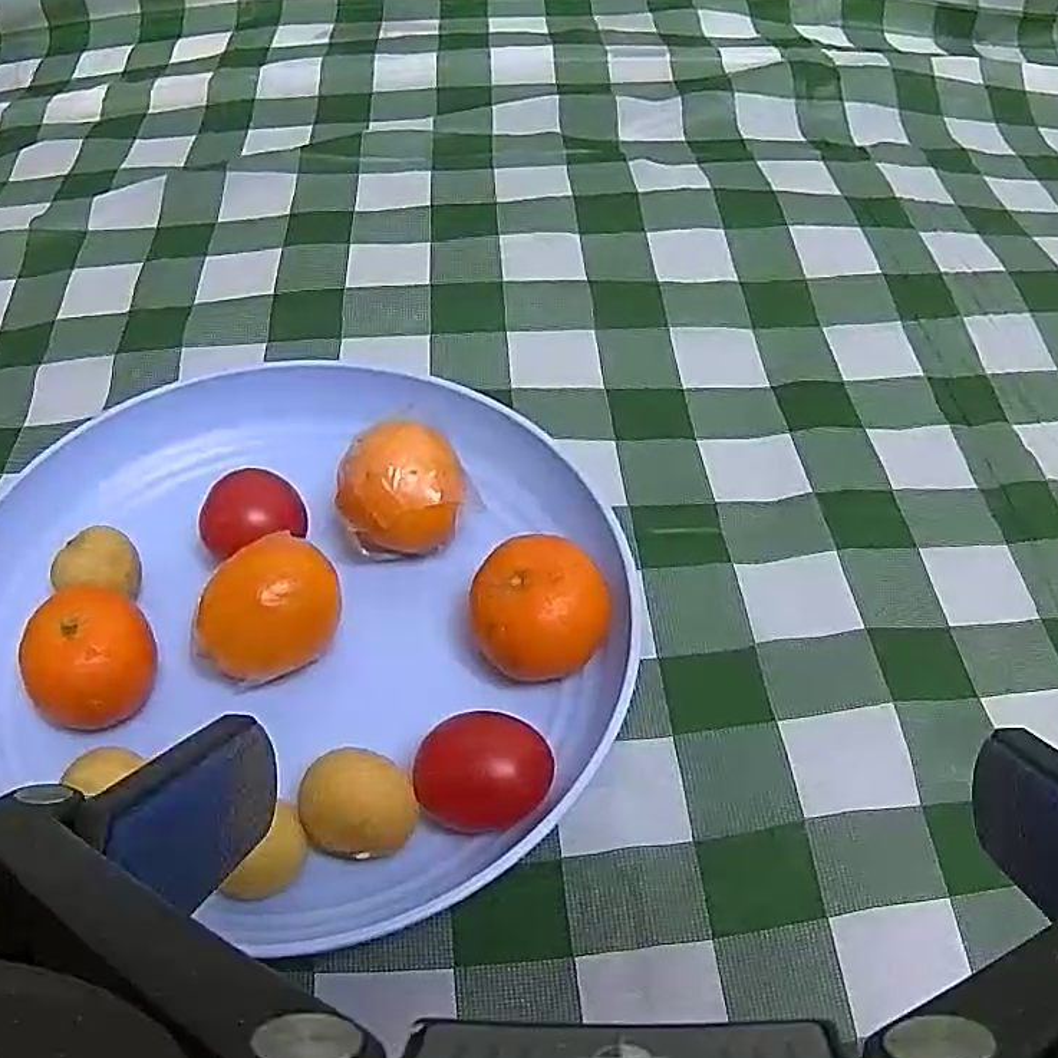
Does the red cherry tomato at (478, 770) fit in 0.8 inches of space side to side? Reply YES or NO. NO
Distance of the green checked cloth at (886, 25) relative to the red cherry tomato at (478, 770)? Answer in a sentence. The vector from the red cherry tomato at (478, 770) to the green checked cloth at (886, 25) has a length of 21.4 inches.
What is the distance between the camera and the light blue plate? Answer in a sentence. Measured from the camera, the light blue plate is 11.2 inches away.
